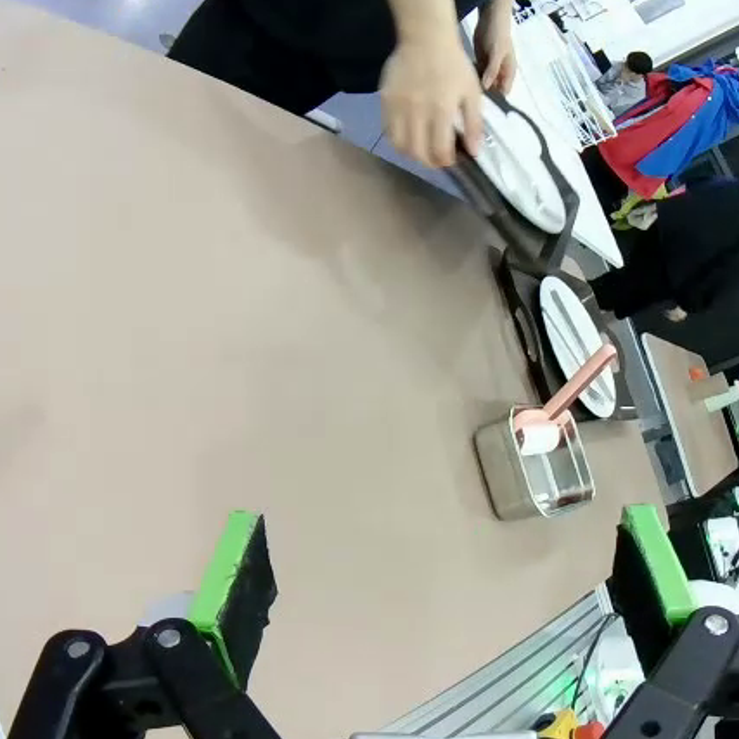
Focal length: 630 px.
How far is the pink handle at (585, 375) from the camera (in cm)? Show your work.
Real span ≈ 10.8 cm
Endpoints: (547, 416), (612, 347)
Apparent span = √((612 − 547)² + (416 − 347)²) = 95 px
Depth = focal length × real span ÷ apparent span = 630 × 10.8 ÷ 95 = 71.6 cm
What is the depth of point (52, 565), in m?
0.282
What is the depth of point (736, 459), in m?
2.732
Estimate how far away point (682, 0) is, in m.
4.014
